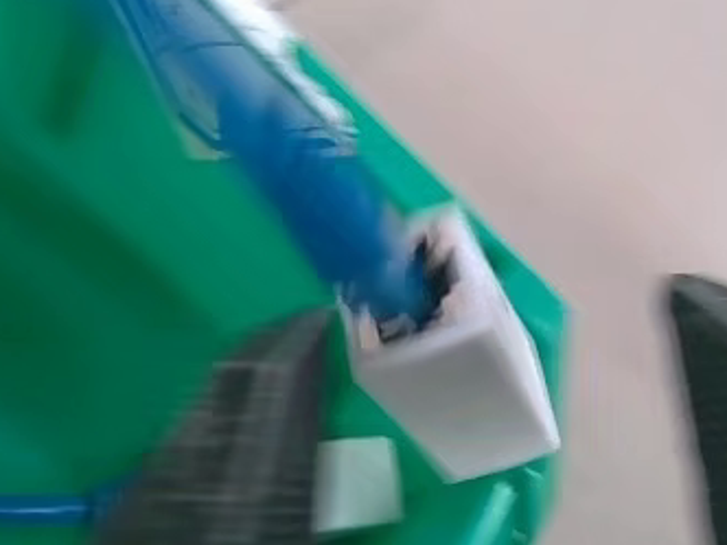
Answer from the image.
**Question:** Depth comparison between the spot at (x=31, y=465) and the spot at (x=217, y=408): which is farther? Answer in a sentence.
**Answer:** Given the spot at (x=31, y=465) and the spot at (x=217, y=408), the farther one from the lens is the spot at (x=31, y=465).

**Question:** What's the z-distance of the spot at (x=259, y=331) from the camera? Answer in a sentence.
**Answer:** The spot at (x=259, y=331) lies at roughly 10.4 centimeters from the camera.

**Question:** The spot at (x=456, y=541) further away than the spot at (x=686, y=390)?
**Answer:** yes

**Question:** Work out how far the spot at (x=187, y=432) is from the camera's viewpoint. Answer in a sentence.
**Answer:** The estimated depth of the spot at (x=187, y=432) from the camera is 7.5 centimeters.

**Question:** In the actual world, the spot at (x=187, y=432) is how far from the spot at (x=686, y=390)? Answer in a sentence.
**Answer:** The straight-line distance between the spot at (x=187, y=432) and the spot at (x=686, y=390) is 5.2 centimeters.

**Question:** How far into the scene is the spot at (x=708, y=360), counting from the camera? Answer in a sentence.
**Answer:** In camera coordinates, the spot at (x=708, y=360) has a depth of 8.3 centimeters.

